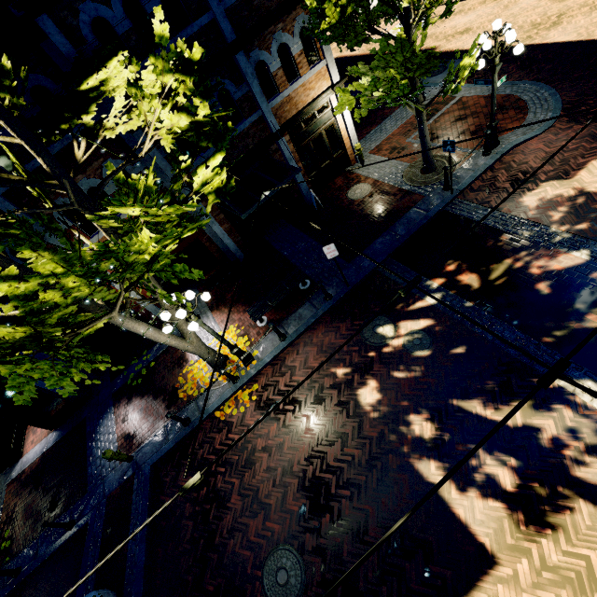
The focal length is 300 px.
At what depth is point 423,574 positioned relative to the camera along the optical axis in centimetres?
542

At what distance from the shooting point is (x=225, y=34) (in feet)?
29.1

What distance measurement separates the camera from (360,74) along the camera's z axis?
9008 millimetres

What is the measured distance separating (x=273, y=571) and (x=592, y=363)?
7.95m

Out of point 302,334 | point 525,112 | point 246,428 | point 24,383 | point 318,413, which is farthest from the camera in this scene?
point 525,112

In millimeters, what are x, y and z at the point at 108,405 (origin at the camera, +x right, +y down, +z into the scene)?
(-7303, 4109, 11484)

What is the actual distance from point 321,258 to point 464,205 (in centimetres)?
504

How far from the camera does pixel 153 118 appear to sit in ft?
19.3

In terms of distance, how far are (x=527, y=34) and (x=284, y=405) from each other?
65.7 feet

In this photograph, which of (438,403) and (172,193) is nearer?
(172,193)

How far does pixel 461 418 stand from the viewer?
653 cm

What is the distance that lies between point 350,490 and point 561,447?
165 inches

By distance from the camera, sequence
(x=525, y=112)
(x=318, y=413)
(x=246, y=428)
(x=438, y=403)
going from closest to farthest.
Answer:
(x=438, y=403), (x=318, y=413), (x=246, y=428), (x=525, y=112)

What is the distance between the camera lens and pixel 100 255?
450 cm

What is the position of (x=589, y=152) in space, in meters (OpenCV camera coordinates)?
(8.76, -4.40, 9.00)

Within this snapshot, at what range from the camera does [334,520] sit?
6.45 m

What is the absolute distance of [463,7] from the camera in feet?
62.5

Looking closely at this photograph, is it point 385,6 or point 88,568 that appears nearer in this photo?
point 88,568

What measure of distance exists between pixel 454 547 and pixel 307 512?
117 inches

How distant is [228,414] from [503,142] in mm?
13154

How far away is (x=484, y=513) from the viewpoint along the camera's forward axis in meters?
5.54

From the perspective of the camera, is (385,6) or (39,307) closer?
(39,307)

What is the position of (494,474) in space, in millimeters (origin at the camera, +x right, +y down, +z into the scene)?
(3803, 3406, 5781)
